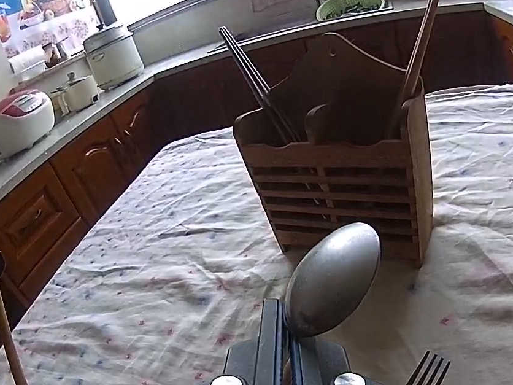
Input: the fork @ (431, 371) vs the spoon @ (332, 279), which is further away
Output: The fork.
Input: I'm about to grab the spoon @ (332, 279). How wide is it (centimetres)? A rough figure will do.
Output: 2 centimetres.
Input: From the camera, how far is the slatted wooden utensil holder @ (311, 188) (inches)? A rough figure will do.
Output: 12 inches.
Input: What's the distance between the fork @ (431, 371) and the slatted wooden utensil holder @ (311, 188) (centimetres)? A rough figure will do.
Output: 17 centimetres.
